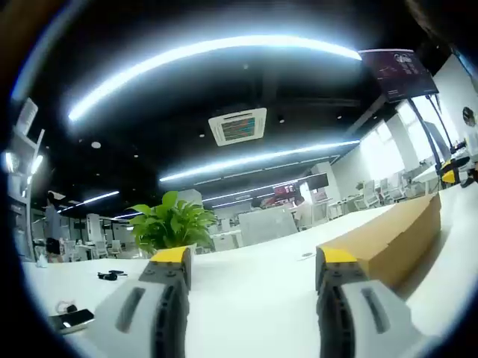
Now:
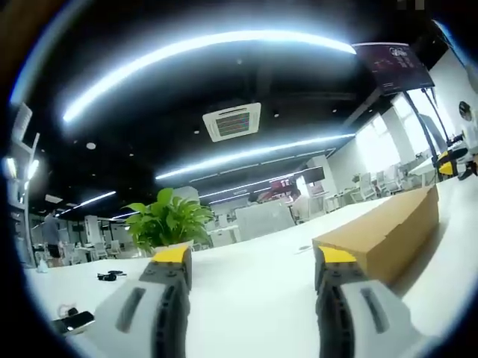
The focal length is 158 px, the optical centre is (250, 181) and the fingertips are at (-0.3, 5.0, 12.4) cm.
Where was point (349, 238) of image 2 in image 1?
[352, 245]
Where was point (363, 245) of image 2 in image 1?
[366, 253]
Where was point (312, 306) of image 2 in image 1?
[313, 309]
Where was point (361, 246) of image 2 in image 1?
[363, 254]
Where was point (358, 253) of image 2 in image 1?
[360, 260]
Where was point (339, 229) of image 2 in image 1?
[342, 237]
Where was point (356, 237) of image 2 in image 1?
[359, 245]
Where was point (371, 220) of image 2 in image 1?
[374, 228]
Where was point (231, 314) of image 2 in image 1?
[232, 317]
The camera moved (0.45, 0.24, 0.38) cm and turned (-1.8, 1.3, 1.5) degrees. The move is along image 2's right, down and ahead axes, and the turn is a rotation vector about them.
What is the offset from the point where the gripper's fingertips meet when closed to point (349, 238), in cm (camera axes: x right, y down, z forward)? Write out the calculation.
Same point in image 1: (352, 245)
Lens distortion: too large to triangulate
Depth by eye ≈ 19.4 cm
Right of the camera ≈ 15.3 cm
Down from the camera ≈ 8.8 cm
Offset = (right, down, depth) − fingertips = (15.3, 8.8, 19.4) − (-0.3, 5.0, 12.4) = (15.6, 3.8, 7.0) cm
Between the fingers? no
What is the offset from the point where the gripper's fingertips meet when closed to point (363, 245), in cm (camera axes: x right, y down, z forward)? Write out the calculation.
Same point in image 1: (366, 253)
Lens distortion: too large to triangulate
Depth by eye ≈ 14.7 cm
Right of the camera ≈ 14.2 cm
Down from the camera ≈ 8.1 cm
Offset = (right, down, depth) − fingertips = (14.2, 8.1, 14.7) − (-0.3, 5.0, 12.4) = (14.5, 3.1, 2.3) cm
Between the fingers? no
